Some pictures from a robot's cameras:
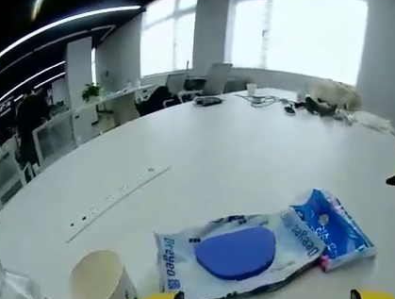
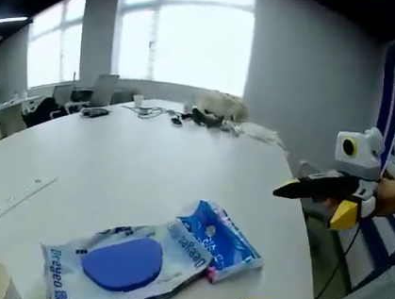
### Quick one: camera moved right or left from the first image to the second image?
right

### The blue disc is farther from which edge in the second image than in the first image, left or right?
right

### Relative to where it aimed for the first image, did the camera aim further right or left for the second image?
right

